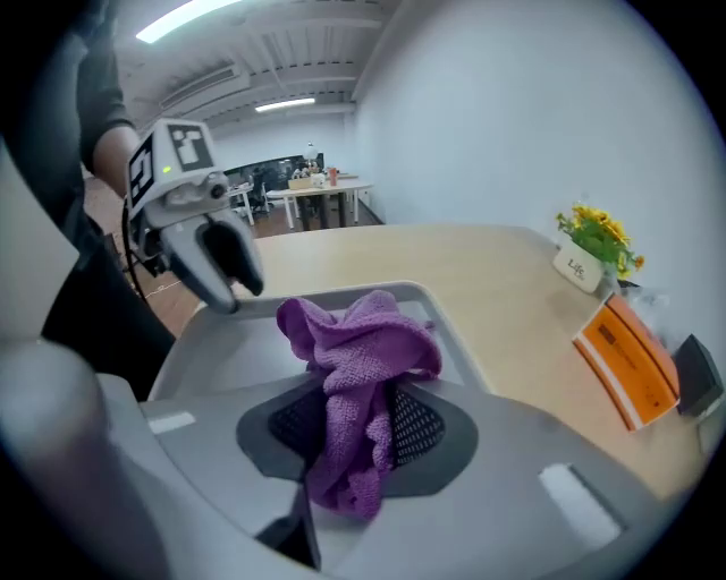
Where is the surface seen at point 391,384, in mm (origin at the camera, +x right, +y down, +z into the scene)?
(17, 56, 88)

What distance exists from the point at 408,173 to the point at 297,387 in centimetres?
185.3

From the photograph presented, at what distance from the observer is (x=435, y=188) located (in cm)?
111.8

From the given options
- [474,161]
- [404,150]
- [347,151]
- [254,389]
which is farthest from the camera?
[347,151]

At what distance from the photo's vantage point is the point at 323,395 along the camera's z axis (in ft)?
0.274

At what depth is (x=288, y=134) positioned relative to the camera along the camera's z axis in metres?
3.264

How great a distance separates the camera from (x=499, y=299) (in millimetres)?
201

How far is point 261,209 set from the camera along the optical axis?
3794 millimetres

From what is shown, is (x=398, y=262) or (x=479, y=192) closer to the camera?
(x=398, y=262)

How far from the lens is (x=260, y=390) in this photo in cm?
6.5

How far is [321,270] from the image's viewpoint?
0.263 metres

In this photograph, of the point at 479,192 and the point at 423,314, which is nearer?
the point at 423,314

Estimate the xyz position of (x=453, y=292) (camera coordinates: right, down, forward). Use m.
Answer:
(0.124, 0.008, 0.215)

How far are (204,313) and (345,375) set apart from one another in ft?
0.610

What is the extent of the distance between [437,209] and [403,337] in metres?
1.334

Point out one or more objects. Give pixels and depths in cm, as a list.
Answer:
- cloth (357,350): 8.4 cm
- tray (222,358): 12.8 cm

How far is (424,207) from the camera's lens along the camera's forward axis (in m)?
1.306

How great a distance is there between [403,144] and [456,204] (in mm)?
1050
